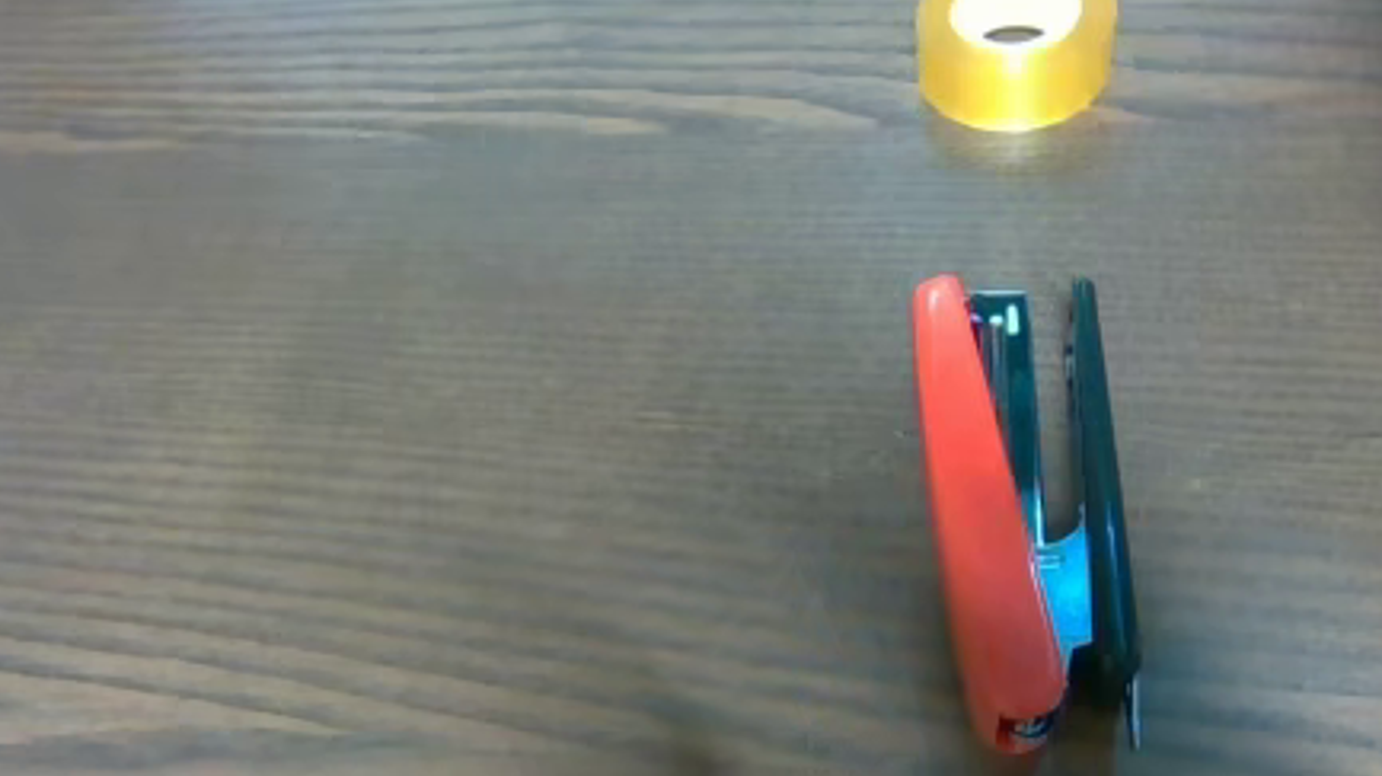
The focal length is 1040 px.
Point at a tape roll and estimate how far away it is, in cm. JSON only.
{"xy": [1022, 7], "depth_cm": 27.6}
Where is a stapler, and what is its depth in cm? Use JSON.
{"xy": [1042, 621], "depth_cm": 17.7}
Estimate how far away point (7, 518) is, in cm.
25.0
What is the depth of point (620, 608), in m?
0.216
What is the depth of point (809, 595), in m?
0.212
